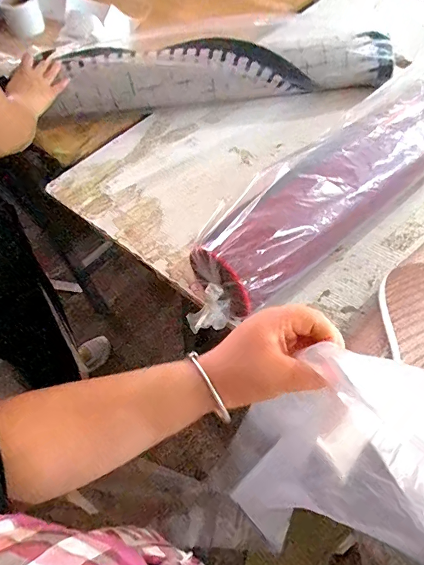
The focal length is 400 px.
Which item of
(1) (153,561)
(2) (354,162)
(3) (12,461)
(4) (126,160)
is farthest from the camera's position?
(4) (126,160)

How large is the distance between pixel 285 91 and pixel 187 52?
23.3 cm

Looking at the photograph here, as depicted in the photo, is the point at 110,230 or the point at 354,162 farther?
the point at 110,230

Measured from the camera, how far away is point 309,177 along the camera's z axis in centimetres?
60.6

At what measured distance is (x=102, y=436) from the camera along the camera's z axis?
319mm

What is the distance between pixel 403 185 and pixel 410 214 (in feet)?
0.178

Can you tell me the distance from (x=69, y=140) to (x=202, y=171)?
328 millimetres

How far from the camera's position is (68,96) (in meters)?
0.874

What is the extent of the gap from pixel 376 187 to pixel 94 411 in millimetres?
549

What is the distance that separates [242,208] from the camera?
602 millimetres

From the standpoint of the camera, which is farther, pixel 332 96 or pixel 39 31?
pixel 39 31

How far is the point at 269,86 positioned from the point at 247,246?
525 mm

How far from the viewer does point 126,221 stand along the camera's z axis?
2.481 feet

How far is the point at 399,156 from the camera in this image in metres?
0.673

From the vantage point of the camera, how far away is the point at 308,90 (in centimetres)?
90.5

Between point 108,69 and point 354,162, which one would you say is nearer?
point 354,162

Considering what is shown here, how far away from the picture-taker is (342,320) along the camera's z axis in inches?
24.53

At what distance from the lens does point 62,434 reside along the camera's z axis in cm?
30.6

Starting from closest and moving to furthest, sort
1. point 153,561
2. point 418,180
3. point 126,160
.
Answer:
point 153,561 → point 418,180 → point 126,160

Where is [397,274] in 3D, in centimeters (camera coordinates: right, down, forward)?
(26.3, -1.2, 57.2)

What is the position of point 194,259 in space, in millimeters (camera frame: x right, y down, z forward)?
(-27, -35, 604)

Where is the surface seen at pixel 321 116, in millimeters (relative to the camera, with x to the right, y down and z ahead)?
(248, -378, 918)

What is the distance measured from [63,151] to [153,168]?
239 mm
